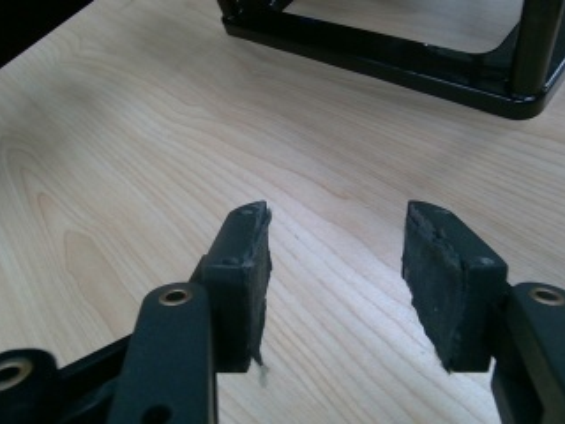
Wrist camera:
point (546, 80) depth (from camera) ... 0.19 metres
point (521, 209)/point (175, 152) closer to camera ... point (521, 209)
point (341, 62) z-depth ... 0.27 metres
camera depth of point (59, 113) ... 0.37 metres
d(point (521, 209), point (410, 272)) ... 0.11 metres
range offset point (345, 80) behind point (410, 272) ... 0.16 metres
